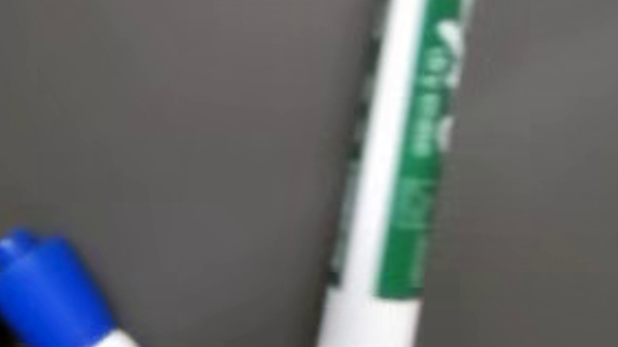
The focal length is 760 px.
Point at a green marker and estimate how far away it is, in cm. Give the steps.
Location: (407, 99)
Opposite edges: (371, 71), (458, 86)
Size in the image = sqrt((458 - 371)**2 + (86 - 71)**2) = 88 px
True size ~ 1.8 cm
Distance = focal length * true size / size in the image = 760 * 1.8 / 88 = 15.5 cm
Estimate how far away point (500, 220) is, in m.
0.175
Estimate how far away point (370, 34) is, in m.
0.174
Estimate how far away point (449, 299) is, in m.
0.178
